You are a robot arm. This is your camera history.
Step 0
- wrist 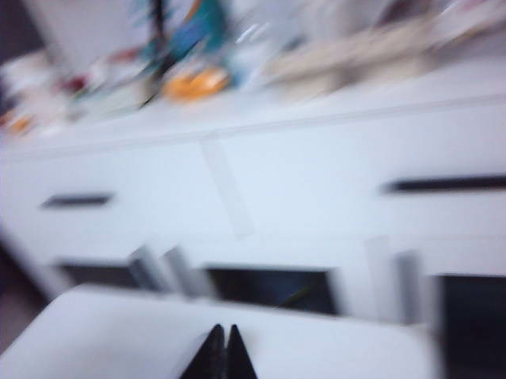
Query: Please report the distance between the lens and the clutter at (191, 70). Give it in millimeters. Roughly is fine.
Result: 569 millimeters
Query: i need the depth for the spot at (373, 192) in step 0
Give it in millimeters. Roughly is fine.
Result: 466 millimeters
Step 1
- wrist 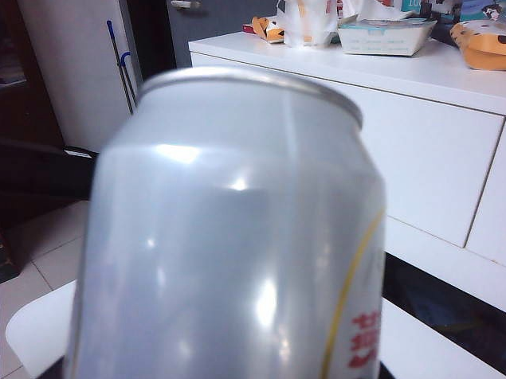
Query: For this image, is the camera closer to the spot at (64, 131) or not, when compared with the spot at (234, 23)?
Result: No
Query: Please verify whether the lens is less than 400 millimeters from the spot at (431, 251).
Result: No
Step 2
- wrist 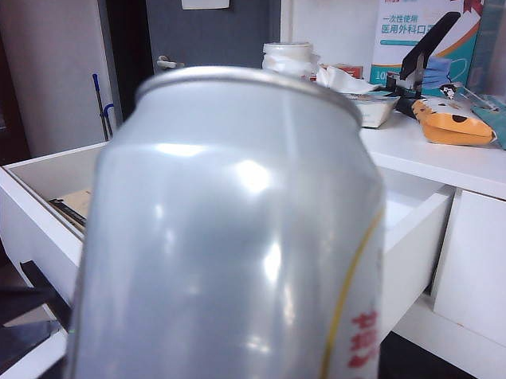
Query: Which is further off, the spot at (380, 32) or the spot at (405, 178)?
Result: The spot at (380, 32)
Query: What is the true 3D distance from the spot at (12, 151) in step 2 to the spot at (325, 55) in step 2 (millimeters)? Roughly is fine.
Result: 1704 millimeters
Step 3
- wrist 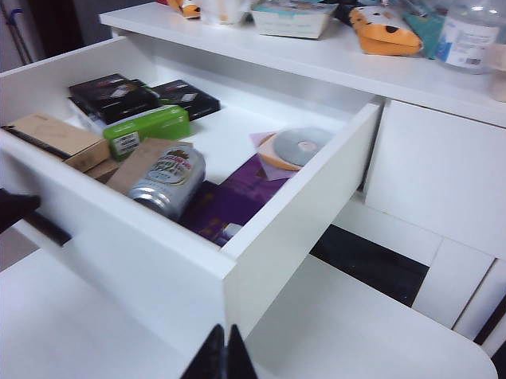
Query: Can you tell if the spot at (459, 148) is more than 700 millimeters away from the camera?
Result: No
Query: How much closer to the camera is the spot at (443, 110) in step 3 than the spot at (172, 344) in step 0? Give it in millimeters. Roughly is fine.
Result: 149 millimeters
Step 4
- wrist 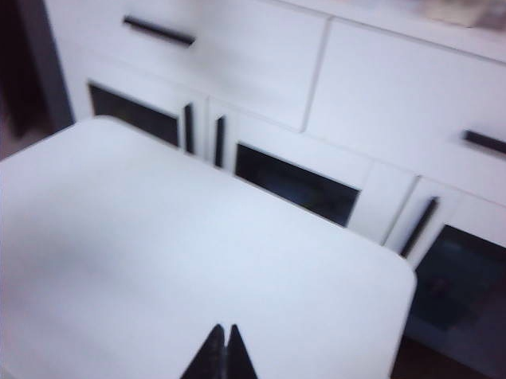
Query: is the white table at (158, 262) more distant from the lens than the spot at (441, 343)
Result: No
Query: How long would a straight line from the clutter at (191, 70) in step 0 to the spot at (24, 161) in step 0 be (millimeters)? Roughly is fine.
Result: 355 millimeters
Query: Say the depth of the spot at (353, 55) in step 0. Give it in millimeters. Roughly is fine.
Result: 402 millimeters
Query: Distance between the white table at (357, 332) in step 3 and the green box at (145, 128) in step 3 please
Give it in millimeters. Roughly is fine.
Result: 462 millimeters
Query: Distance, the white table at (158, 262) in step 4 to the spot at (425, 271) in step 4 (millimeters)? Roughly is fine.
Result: 501 millimeters
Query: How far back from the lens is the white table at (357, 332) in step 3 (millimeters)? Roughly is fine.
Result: 551 millimeters
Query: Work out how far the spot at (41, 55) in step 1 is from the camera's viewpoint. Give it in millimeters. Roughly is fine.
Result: 1916 millimeters
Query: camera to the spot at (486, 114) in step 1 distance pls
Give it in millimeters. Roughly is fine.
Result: 399 millimeters
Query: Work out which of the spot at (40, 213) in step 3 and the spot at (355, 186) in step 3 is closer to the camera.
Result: The spot at (40, 213) in step 3
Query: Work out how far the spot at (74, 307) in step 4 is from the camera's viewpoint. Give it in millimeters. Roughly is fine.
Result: 477 millimeters
